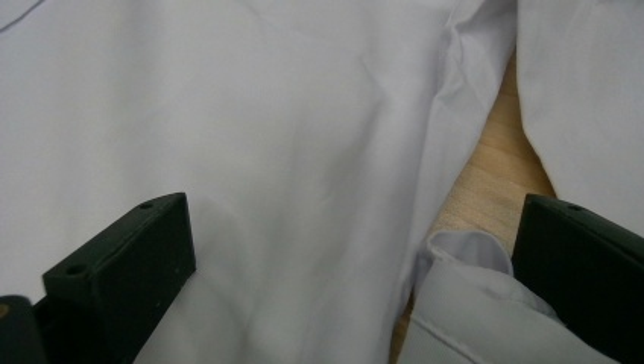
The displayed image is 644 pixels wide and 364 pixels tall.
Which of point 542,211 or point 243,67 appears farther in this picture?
point 243,67

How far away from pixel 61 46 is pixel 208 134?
7.9cm

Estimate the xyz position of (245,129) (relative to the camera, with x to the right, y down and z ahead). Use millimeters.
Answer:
(-27, -19, 117)

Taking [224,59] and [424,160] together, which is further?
[224,59]

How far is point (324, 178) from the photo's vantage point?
109 mm

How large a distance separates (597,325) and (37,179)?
6.09 inches

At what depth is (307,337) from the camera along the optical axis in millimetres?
85

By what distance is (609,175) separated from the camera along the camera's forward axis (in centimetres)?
11.0

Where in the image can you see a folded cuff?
[470,302]

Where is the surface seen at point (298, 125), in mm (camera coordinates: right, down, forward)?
(-8, -20, 118)

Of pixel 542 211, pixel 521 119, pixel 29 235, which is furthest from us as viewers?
pixel 521 119

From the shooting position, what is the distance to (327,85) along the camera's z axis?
12.5 centimetres

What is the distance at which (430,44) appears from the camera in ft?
0.44

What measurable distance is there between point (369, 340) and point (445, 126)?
0.07 meters

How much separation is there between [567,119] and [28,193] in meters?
0.19

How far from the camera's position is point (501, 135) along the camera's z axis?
0.384 feet

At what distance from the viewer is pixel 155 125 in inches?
4.63

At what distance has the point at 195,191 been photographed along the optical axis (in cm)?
10.6
